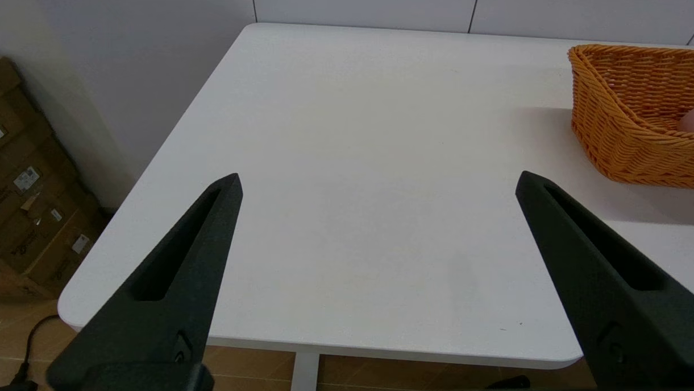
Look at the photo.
Query: Of the basket @ column 625, row 138 and the point at column 581, row 95, which is a longer way from the camera?
Result: the point at column 581, row 95
Query: Is the point at column 582, row 159 at less than 800 mm from the camera? Reply YES or NO.
Result: YES
Query: Work out which of the point at column 465, row 135 and the point at column 105, row 71 is closer to the camera.
Result: the point at column 465, row 135
Query: whats closer to the camera the point at column 94, row 217 or the point at column 673, row 21
Result: the point at column 673, row 21
Query: Give me the range from the camera to the point at column 408, row 29. Report lengths in millimeters.
Result: 695 mm
Query: What's the distance between the basket @ column 625, row 138 and the point at column 582, row 159 (millimeters)?
Result: 85 mm
